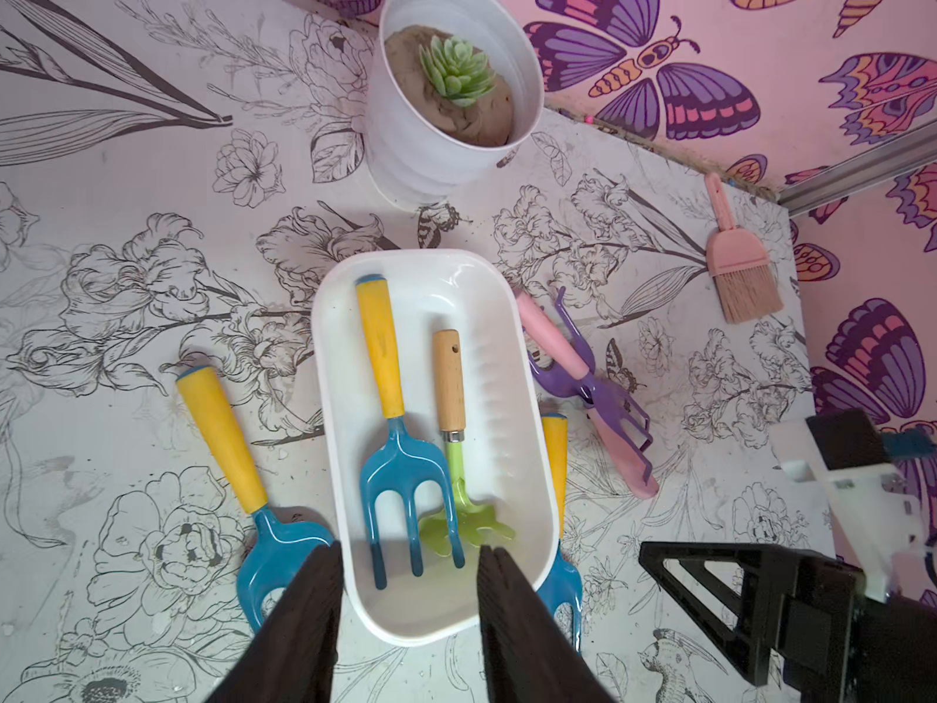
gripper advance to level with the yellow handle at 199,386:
165 mm
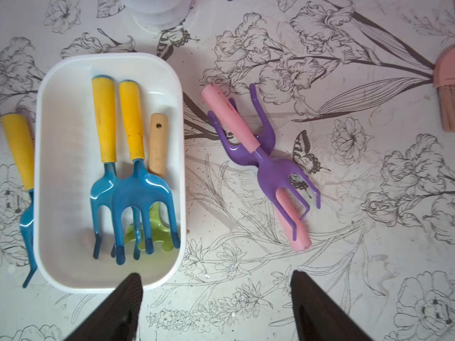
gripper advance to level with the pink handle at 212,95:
202 mm
